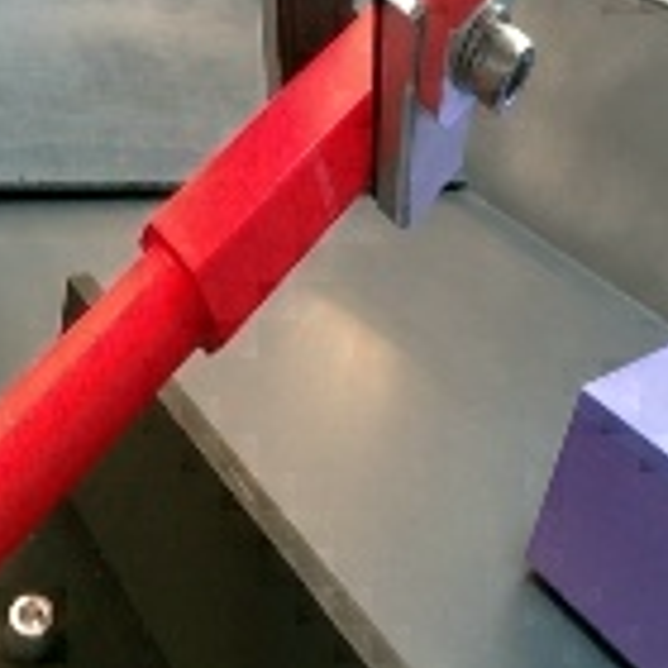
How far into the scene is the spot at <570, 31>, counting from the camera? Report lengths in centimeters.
54.8 centimeters.
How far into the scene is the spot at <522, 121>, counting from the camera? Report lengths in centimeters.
56.5 centimeters.
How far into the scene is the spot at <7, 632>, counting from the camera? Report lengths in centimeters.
15.8 centimeters.
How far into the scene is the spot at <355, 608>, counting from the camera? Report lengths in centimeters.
13.7 centimeters.
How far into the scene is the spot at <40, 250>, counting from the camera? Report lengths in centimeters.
30.6 centimeters.
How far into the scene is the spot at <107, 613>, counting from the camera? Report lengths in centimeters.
17.5 centimeters.
